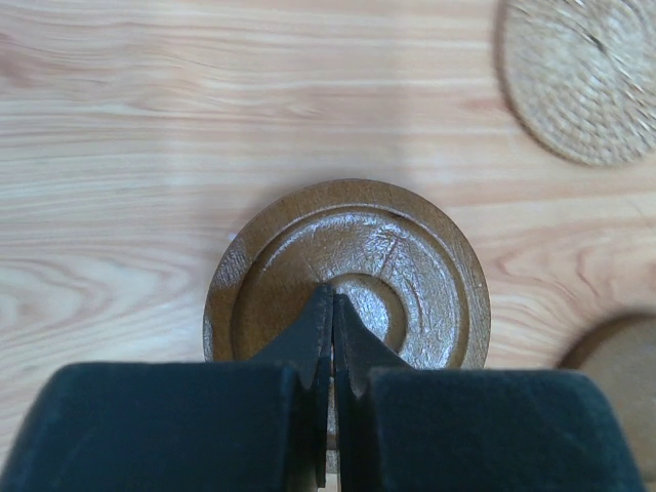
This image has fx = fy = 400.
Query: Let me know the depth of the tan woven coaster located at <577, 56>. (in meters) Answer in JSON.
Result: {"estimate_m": 0.175}
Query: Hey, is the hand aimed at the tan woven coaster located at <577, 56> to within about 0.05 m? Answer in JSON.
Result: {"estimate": false}
